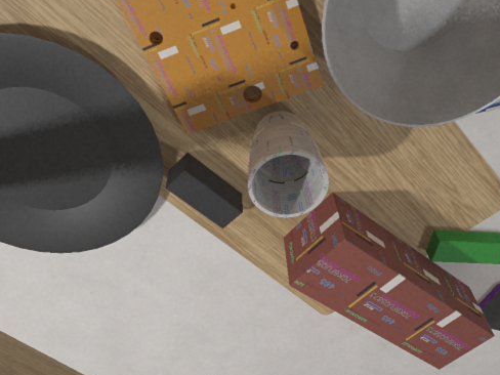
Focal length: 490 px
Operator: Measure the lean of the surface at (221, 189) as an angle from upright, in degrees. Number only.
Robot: 0
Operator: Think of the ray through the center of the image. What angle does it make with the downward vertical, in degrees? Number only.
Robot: 35
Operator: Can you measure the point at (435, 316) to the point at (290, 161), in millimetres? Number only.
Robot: 231
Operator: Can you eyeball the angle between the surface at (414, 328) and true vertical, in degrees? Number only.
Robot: 90
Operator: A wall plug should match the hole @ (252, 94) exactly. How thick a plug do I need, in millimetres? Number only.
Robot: 17
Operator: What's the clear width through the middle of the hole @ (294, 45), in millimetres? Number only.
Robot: 8
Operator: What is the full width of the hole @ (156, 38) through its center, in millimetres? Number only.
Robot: 11
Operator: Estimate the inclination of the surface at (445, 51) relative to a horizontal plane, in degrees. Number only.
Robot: 50
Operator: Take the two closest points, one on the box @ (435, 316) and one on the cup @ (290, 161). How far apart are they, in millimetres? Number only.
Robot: 58
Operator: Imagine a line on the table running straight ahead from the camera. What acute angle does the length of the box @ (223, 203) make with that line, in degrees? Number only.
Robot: 44
